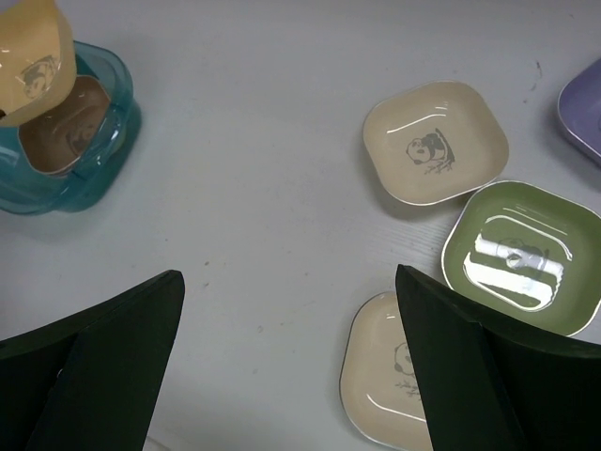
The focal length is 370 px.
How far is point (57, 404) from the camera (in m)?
0.07
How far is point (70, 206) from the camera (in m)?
0.51
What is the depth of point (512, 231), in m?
0.40
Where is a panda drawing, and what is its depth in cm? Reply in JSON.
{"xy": [430, 150], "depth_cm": 44.8}
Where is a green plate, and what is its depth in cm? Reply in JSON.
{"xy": [520, 253], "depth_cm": 39.1}
